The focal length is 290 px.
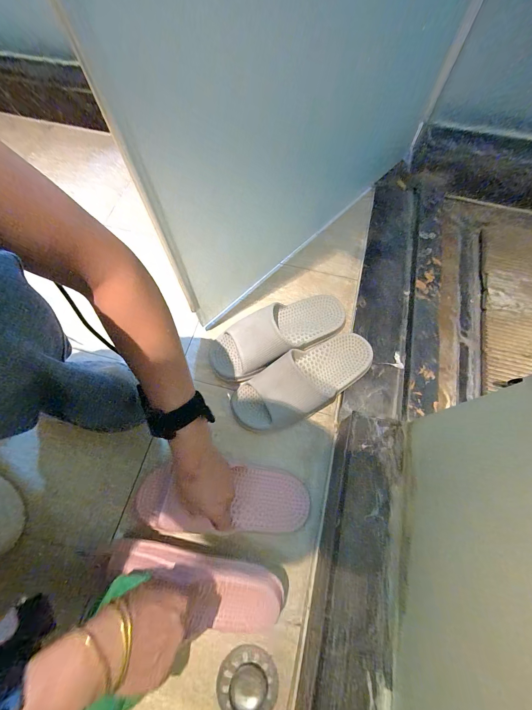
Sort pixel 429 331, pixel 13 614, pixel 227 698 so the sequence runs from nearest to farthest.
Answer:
pixel 13 614 → pixel 227 698 → pixel 429 331

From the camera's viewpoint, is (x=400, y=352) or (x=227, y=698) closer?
(x=227, y=698)

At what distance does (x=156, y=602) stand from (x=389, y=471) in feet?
0.970

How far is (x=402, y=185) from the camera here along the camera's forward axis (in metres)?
0.695

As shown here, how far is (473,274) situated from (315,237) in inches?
13.72

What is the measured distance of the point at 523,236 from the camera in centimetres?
64.3

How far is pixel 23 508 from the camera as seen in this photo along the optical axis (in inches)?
17.40

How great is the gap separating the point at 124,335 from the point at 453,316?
590 millimetres

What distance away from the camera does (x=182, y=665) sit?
38.3cm

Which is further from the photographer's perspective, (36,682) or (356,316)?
(356,316)

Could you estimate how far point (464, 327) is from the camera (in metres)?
0.582

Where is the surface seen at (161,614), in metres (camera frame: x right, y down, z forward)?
(-0.096, 0.239, 0.266)

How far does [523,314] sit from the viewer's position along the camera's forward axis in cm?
58.4

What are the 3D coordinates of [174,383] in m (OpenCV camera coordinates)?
(-0.089, 0.028, 0.280)

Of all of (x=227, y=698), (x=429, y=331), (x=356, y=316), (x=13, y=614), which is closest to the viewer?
(x=13, y=614)

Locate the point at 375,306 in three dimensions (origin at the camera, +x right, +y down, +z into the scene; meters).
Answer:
(0.224, -0.099, 0.586)

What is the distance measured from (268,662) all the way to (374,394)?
0.409 metres

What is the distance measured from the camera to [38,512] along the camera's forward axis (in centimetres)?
44.1

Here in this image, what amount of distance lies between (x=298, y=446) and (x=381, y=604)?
21.7 cm

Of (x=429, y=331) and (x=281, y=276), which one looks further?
(x=281, y=276)

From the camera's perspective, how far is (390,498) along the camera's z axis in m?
0.365

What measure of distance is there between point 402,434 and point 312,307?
0.281 m

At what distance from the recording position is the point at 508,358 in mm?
561
